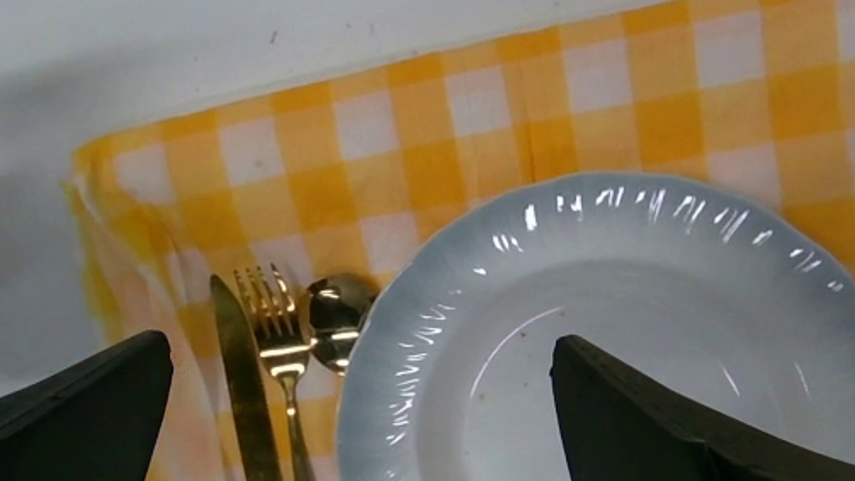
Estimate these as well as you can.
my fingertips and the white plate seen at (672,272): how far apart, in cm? ~15.6 centimetres
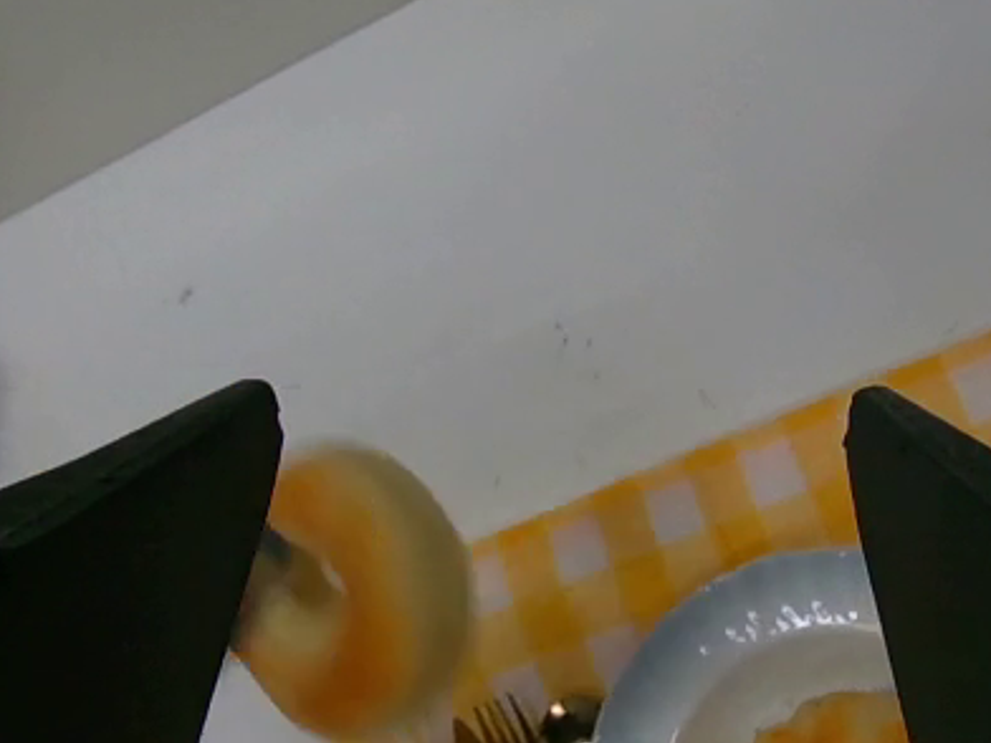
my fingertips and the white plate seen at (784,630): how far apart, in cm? ~29.9 centimetres
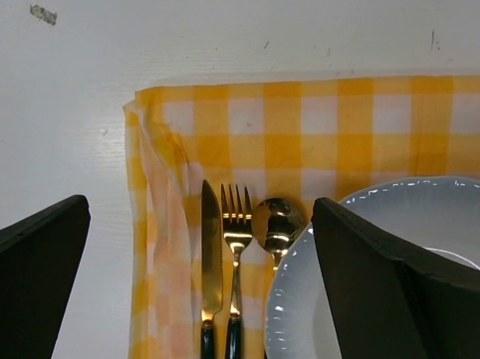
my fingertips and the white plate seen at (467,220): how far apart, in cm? ~18.4 centimetres
